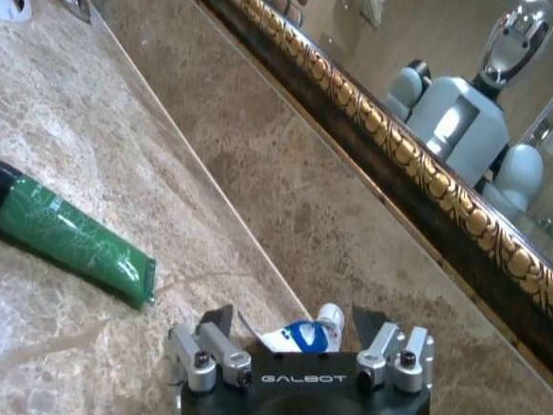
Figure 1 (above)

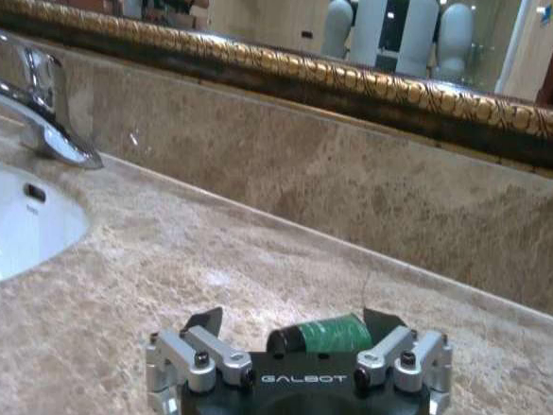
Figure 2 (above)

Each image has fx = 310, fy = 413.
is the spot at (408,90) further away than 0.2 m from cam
yes

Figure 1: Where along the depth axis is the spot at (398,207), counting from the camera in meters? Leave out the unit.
0.306

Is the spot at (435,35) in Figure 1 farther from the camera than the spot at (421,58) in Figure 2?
yes

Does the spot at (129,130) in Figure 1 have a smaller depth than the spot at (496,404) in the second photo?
no

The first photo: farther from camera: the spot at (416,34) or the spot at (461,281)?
spot at (416,34)

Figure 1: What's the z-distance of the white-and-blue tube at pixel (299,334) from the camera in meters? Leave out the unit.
0.267

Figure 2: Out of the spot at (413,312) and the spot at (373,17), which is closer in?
spot at (413,312)

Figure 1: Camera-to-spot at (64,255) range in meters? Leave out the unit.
0.171

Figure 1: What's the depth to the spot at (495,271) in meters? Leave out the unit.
0.257

